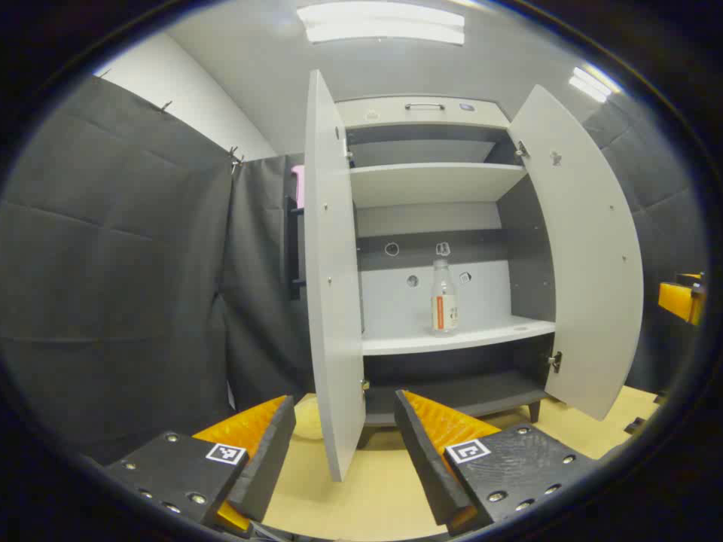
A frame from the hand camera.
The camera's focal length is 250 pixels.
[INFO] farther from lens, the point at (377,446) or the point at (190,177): The point at (190,177).
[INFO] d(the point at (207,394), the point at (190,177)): 109 centimetres.
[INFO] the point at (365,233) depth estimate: 77 centimetres.
